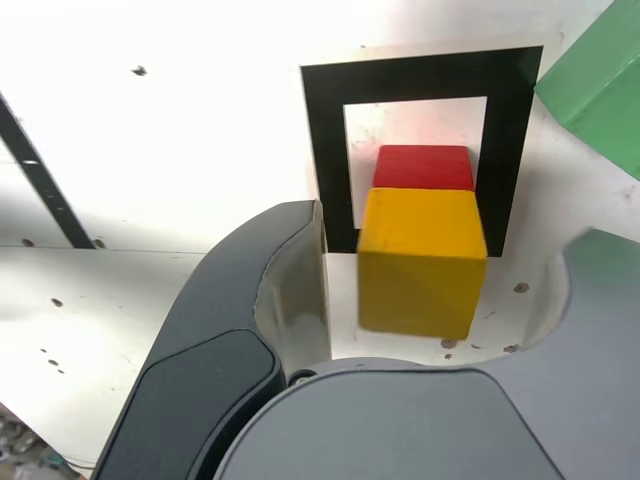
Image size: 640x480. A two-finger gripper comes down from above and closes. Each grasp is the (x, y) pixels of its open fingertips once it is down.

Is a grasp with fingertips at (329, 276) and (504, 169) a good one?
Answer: Yes

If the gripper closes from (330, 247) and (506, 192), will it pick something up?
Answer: Yes

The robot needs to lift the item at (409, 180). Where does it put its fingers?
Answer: [[338, 239], [501, 250]]

